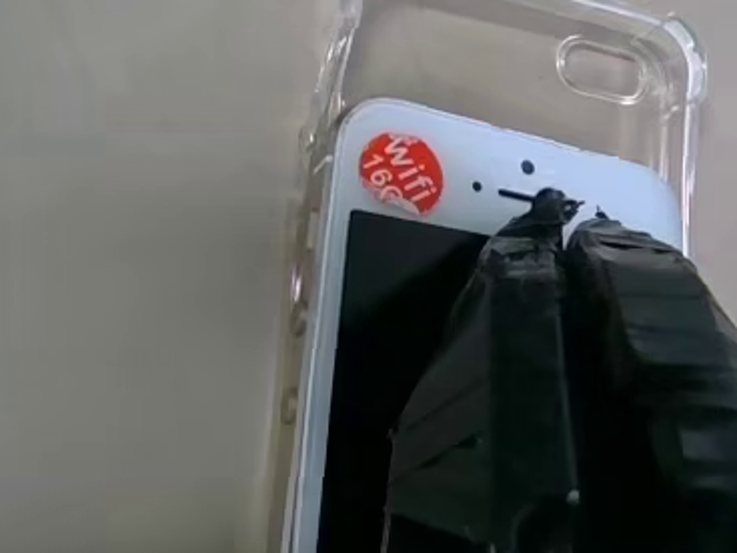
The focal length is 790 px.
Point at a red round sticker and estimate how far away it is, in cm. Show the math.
Position in the image: (399, 167)
Edge pixels: (361, 154), (444, 185)
Span in the image = sqrt((444 - 361)^2 + (185 - 154)^2) = 89 px
Real span: about 1.1 cm
Distance from the camera = focal length * real span / span in the image = 790 * 1.1 / 89 = 9.8 cm
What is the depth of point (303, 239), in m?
0.098
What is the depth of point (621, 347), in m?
0.065
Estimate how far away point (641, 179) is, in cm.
11.0
